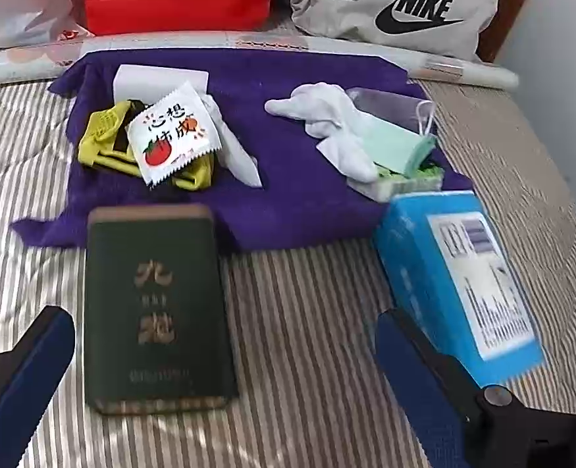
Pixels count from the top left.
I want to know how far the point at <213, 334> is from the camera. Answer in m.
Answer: 0.206 metres from the camera.
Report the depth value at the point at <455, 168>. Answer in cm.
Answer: Looks like 42.8 centimetres.
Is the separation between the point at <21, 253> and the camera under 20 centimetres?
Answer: no
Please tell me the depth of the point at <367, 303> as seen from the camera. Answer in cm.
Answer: 31.3 centimetres from the camera.
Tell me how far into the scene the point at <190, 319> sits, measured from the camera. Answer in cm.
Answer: That's 20.6 centimetres.
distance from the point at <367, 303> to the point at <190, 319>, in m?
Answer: Just about 0.156 metres.
